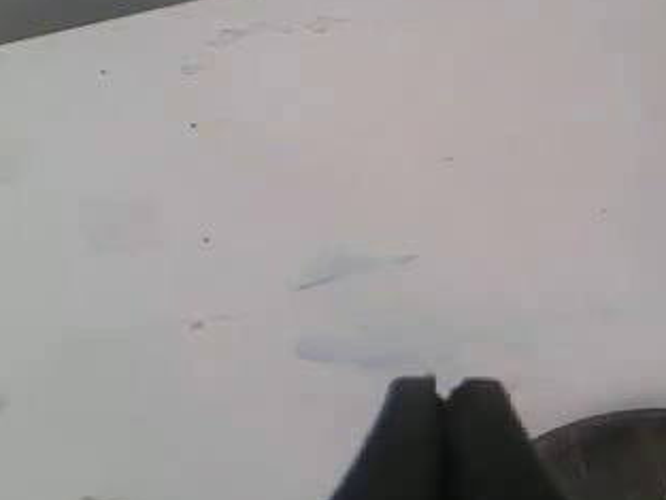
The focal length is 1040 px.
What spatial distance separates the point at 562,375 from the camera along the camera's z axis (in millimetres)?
408

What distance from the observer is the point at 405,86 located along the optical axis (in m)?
0.507

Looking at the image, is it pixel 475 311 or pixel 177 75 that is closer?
pixel 475 311

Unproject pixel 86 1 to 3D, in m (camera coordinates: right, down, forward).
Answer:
(-0.127, -0.129, 0.550)

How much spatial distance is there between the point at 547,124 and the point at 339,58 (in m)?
0.109

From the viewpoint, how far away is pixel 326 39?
20.70 inches

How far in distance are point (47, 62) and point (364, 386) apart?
21.7 cm

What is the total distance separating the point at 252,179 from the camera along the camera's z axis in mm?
463

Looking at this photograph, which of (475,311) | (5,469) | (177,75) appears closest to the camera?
(5,469)

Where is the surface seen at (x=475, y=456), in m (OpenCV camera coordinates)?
(0.013, 0.019, 0.096)

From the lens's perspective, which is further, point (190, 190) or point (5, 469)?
point (190, 190)

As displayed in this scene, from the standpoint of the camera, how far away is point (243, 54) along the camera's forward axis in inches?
20.20

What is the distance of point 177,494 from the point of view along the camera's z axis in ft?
1.206

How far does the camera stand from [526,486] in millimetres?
91

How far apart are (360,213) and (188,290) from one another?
0.266 ft

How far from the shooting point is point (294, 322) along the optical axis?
0.417 meters

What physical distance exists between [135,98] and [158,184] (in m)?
0.053

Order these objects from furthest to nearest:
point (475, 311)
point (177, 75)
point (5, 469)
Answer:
point (177, 75), point (475, 311), point (5, 469)

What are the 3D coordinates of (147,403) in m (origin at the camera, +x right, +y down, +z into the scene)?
(-0.065, 0.054, 0.388)

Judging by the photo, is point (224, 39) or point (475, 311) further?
point (224, 39)

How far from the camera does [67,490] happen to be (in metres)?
0.364

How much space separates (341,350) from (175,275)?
0.073 meters

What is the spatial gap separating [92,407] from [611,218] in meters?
0.236
